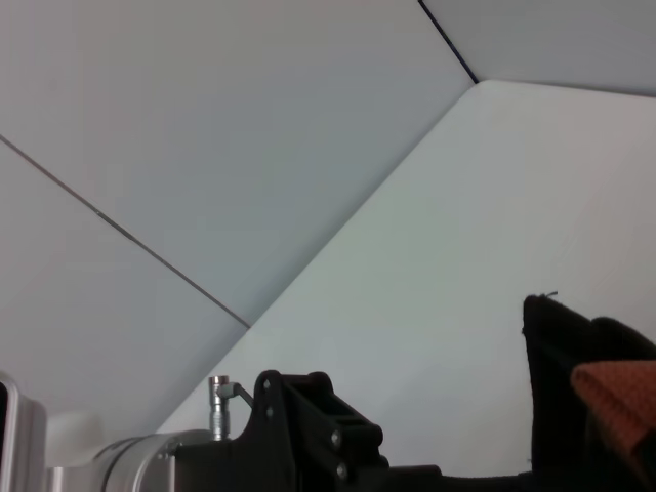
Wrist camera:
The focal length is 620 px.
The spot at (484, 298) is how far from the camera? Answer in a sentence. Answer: That's 501 millimeters.
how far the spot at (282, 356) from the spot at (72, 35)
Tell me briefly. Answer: 364 millimeters
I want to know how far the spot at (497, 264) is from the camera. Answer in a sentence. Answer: The spot at (497, 264) sits about 515 millimeters away.
